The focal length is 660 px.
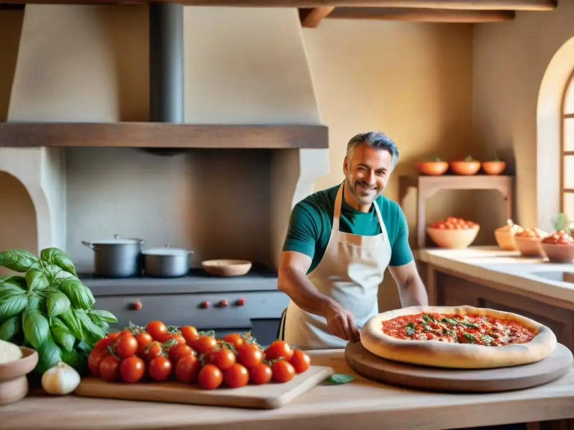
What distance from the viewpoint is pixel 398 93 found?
4508 mm

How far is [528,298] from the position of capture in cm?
316

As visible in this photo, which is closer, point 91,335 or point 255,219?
point 91,335

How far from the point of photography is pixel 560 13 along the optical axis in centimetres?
369

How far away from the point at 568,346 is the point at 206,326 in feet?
6.07

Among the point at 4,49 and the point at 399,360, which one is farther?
the point at 4,49

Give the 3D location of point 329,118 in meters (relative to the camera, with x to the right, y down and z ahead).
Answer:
(0.28, -0.64, 4.41)

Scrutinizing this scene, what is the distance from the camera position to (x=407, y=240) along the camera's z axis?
244 cm

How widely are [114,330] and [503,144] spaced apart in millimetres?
3195

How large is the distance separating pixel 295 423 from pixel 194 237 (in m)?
3.01

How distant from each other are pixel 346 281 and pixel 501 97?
7.87ft

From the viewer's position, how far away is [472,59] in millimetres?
4605

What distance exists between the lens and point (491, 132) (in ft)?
14.6

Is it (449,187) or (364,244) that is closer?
(364,244)

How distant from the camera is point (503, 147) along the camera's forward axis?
4.35 metres

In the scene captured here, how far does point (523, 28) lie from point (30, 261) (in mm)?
3387

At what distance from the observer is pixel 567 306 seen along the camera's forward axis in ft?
9.12

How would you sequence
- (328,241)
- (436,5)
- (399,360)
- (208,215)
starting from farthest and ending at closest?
(208,215) > (436,5) > (328,241) > (399,360)

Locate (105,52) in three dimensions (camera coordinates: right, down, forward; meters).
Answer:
(-1.04, -0.93, 3.78)

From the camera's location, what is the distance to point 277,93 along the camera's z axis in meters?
3.87

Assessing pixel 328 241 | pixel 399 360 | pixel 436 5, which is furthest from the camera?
pixel 436 5

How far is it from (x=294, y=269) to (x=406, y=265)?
48 cm

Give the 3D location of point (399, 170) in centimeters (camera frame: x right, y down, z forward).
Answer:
(78, -31, 454)
